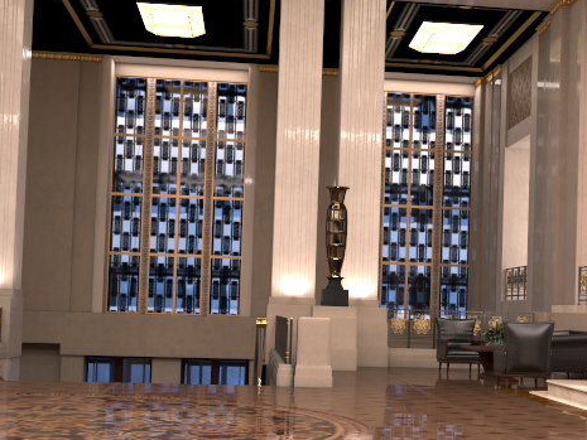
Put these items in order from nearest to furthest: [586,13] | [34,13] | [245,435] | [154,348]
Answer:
[245,435], [586,13], [34,13], [154,348]

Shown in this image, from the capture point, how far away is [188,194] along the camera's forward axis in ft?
84.2

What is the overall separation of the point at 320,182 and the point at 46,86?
629 cm

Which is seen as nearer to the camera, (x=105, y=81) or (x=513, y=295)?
(x=513, y=295)

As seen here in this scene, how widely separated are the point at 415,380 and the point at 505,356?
1.65 m

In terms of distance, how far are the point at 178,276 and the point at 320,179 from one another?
388cm

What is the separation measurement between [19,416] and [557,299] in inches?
455

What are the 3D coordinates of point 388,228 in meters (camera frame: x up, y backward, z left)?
(-0.21, -25.76, -2.20)

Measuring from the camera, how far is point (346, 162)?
18.4m

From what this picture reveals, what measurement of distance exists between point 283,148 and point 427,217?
26.9 feet

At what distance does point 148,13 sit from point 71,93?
448cm

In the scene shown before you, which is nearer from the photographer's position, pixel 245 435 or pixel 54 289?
pixel 245 435

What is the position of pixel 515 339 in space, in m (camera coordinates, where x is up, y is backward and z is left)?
(-1.46, -13.36, -2.71)

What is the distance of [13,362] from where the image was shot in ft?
59.5

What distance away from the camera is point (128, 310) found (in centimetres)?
2539

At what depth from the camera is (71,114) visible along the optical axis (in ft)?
82.1

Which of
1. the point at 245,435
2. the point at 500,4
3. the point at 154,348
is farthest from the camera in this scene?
the point at 154,348

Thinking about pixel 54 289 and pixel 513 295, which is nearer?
pixel 513 295

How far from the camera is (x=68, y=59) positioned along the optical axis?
989 inches

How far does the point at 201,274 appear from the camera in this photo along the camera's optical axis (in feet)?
83.7

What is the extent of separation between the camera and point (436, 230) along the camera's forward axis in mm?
25785

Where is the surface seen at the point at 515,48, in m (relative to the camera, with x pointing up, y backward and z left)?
(3.50, -22.52, -4.53)

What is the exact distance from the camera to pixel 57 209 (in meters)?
24.8
